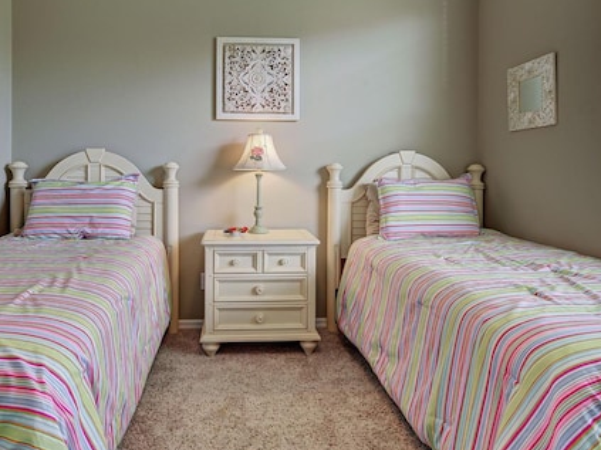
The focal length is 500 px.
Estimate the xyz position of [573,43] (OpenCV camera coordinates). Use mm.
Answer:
(1247, -838, 2465)

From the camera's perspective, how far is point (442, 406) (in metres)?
1.59

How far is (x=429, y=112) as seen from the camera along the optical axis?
10.7 feet

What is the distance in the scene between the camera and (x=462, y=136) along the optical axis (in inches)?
130

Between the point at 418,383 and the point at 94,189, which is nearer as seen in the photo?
the point at 418,383

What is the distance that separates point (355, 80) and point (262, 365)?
1.80 m

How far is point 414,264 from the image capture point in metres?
2.11

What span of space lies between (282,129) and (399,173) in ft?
2.54

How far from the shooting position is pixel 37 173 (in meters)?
2.93

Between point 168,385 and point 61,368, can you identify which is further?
point 168,385

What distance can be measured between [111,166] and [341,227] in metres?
1.44

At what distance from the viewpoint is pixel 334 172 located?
3.04 meters

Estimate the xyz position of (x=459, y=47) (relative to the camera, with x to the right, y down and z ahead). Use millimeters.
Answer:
(980, -1105, 3255)

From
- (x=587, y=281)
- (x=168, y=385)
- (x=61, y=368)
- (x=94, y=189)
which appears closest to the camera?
(x=61, y=368)

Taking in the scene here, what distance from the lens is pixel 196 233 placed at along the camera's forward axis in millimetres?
3057

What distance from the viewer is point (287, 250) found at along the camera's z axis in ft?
8.82

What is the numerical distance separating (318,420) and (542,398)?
103 centimetres

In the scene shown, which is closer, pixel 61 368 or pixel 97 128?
pixel 61 368

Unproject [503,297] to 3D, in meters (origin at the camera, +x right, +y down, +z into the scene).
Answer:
(0.59, 0.21, 1.53)

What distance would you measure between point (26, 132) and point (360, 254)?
2.11 metres

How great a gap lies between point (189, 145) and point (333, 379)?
1601 mm

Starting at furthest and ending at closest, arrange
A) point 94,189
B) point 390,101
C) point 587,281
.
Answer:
1. point 390,101
2. point 94,189
3. point 587,281

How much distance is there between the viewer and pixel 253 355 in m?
2.66
